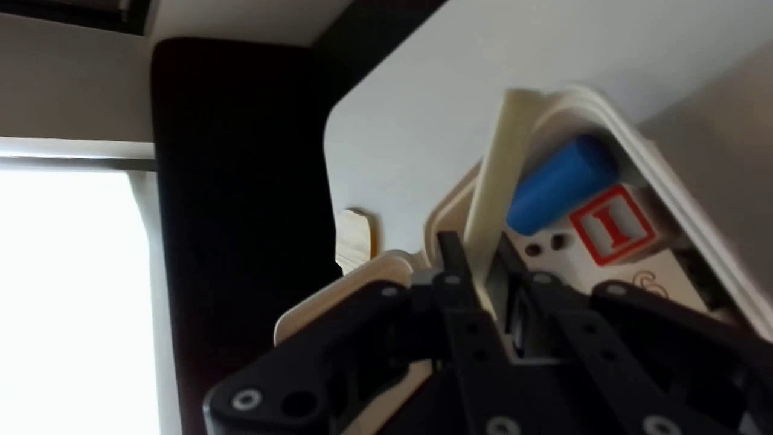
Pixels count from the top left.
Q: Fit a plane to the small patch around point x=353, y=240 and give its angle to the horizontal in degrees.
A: 0°.
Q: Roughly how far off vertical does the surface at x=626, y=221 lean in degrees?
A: 84°.
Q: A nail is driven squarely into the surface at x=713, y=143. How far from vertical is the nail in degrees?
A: 0°.
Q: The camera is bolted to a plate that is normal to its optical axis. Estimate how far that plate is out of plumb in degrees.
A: 34°.
